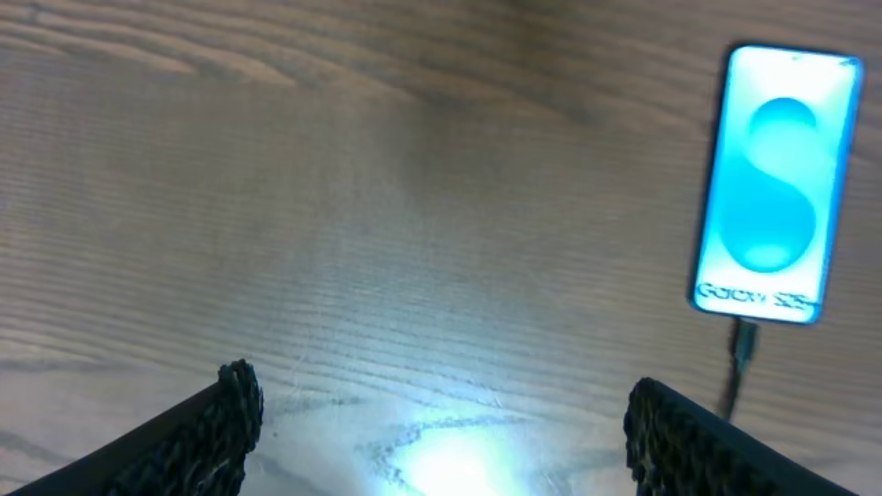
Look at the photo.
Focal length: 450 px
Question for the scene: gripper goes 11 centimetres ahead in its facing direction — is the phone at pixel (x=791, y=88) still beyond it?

Yes

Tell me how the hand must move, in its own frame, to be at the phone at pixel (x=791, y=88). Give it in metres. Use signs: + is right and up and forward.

(0.203, 0.042, 0.203)

